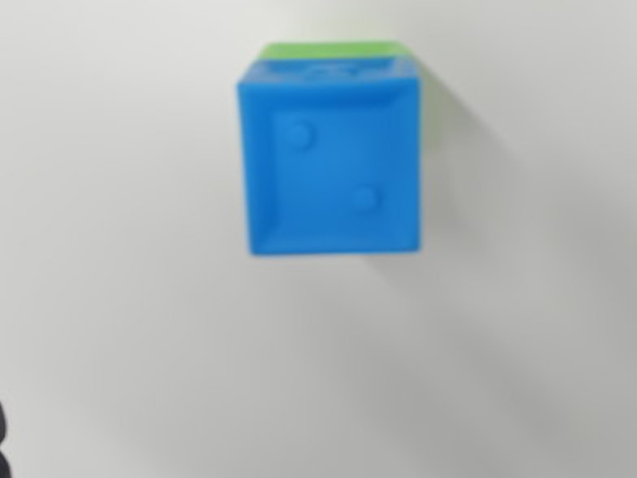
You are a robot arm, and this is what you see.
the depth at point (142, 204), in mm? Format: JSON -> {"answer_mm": 359}
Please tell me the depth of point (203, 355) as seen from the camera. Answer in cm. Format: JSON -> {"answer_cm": 38.0}
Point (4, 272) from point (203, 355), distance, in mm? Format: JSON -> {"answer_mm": 95}
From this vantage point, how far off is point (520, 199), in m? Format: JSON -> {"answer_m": 0.353}
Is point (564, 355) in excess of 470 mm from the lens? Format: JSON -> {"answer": false}
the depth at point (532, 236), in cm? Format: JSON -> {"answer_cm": 35.8}
